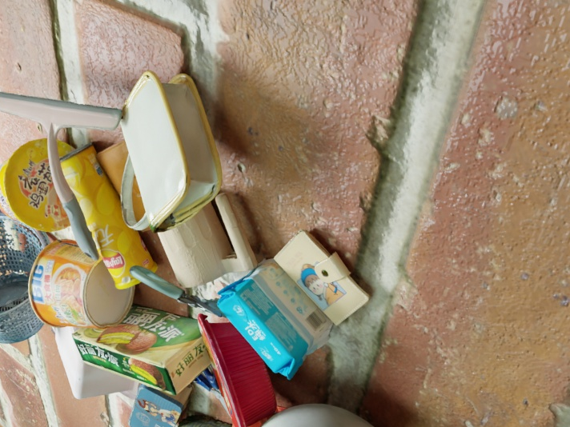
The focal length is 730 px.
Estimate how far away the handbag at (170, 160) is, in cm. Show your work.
Endpoints: (152, 72), (155, 231)
Actual size ≈ 19.3 cm
Size in the image = √((155 - 152)² + (231 - 72)²) = 159 px
Distance = focal length × actual size / size in the image = 730 × 19.3 / 159 = 88.6 cm
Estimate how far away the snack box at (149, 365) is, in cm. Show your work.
Endpoints: (75, 329), (202, 372)
Actual size ≈ 21.6 cm
Size in the image = √((202 - 75)² + (372 - 329)²) = 134 px
Distance = focal length × actual size / size in the image = 730 × 21.6 / 134 = 117.7 cm
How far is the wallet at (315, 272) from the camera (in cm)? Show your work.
Endpoints: (290, 239), (356, 310)
Actual size ≈ 11.6 cm
Size in the image = √((356 - 290)² + (310 - 239)²) = 97 px
Distance = focal length × actual size / size in the image = 730 × 11.6 / 97 = 87.3 cm
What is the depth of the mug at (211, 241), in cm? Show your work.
Endpoints: (168, 260), (246, 227)
Actual size ≈ 11.0 cm
Size in the image = √((246 - 168)² + (260 - 227)²) = 85 px
Distance = focal length × actual size / size in the image = 730 × 11.0 / 85 = 94.5 cm
